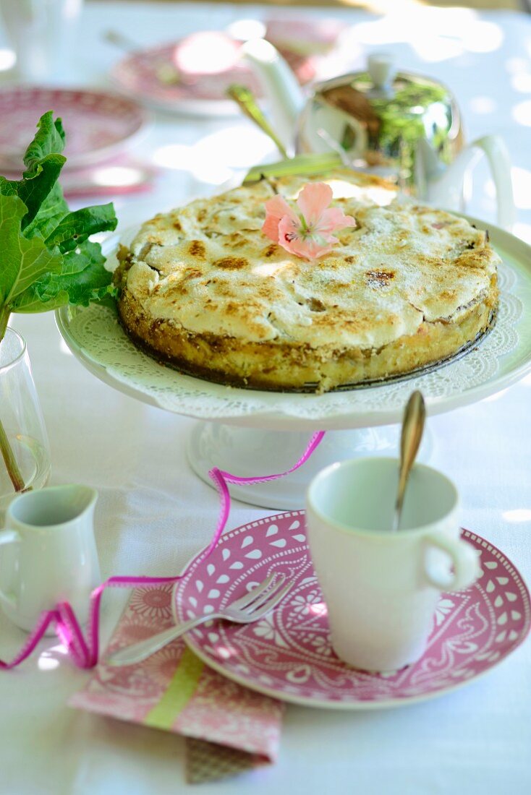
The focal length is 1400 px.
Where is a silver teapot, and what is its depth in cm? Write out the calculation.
Location: (385, 127)
Endpoints: (246, 58), (511, 184)
Apparent span = √((511 - 246)² + (184 - 58)²) = 293 px
Physical span ≈ 23.6 cm
Depth = focal length × physical span / apparent span = 1400 × 23.6 / 293 = 112.8 cm
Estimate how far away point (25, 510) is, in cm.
74.8
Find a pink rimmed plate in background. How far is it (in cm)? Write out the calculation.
Location: (189, 84)
Endpoints: (112, 78), (315, 73)
Apparent span = √((315 - 112)² + (78 - 73)²) = 203 px
Physical span ≈ 20.6 cm
Depth = focal length × physical span / apparent span = 1400 × 20.6 / 203 = 142.1 cm
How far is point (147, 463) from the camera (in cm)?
91.9
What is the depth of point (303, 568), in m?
0.784
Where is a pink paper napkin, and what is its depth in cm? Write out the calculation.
Location: (184, 697)
Endpoints: (111, 640), (270, 762)
Apparent span = √((270 - 111)² + (762 - 640)²) = 200 px
Physical span ≈ 10.0 cm
Depth = focal length × physical span / apparent span = 1400 × 10.0 / 200 = 70.0 cm
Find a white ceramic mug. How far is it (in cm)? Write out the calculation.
Location: (383, 558)
Endpoints: (380, 458), (389, 669)
Apparent span = √((389 - 380)² + (669 - 458)²) = 211 px
Physical span ≈ 10.5 cm
Depth = focal length × physical span / apparent span = 1400 × 10.5 / 211 = 69.7 cm
